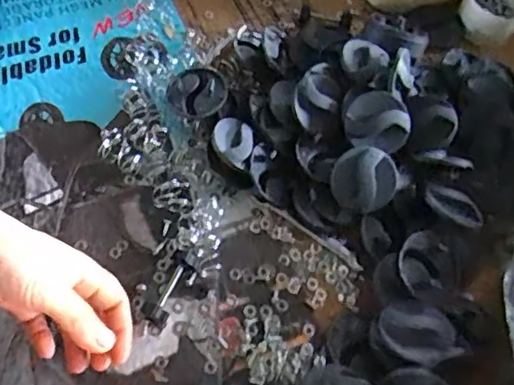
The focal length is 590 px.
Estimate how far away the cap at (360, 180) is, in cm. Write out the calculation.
Endpoints: (329, 181), (398, 181)
True span ~ 6.0 cm
Span in the image = 398 - 329 = 69 px
Distance from the camera = focal length * true span / span in the image = 590 * 6.0 / 69 = 51.3 cm
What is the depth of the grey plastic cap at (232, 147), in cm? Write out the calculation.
Endpoints: (232, 117), (232, 168)
True span ~ 4.6 cm
Span in the image = 168 - 117 = 51 px
Distance from the camera = focal length * true span / span in the image = 590 * 4.6 / 51 = 53.2 cm
